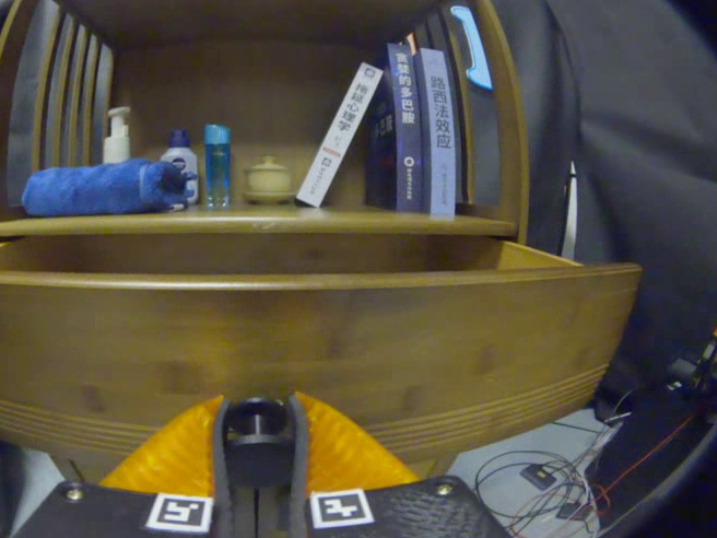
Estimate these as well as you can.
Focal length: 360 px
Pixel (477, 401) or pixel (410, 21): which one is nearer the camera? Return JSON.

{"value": "pixel (477, 401)"}

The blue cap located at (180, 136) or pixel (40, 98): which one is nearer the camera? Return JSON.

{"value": "pixel (40, 98)"}

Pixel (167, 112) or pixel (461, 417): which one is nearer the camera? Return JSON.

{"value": "pixel (461, 417)"}

